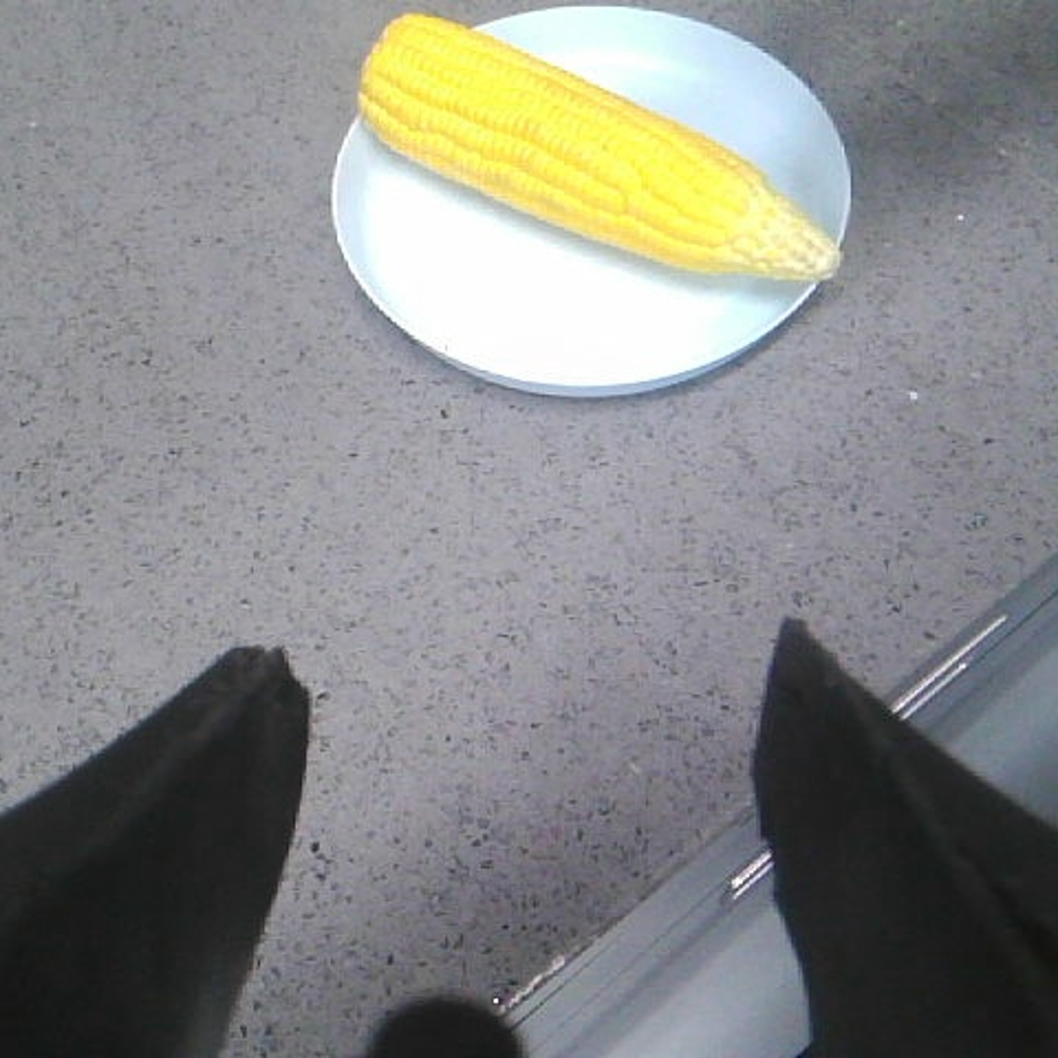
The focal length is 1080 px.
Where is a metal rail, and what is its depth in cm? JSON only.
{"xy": [1015, 642], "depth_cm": 31.3}
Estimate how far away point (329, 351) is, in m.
0.38
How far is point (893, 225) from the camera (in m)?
0.40
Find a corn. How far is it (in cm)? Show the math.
Location: (585, 166)
Edges: (366, 58), (832, 270)
Size in the image = sqrt((832 - 366)^2 + (270 - 58)^2) = 512 px
True size: about 17.8 cm
Distance from the camera = focal length * true size / size in the image = 1080 * 17.8 / 512 = 37.5 cm
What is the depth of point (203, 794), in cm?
9.2
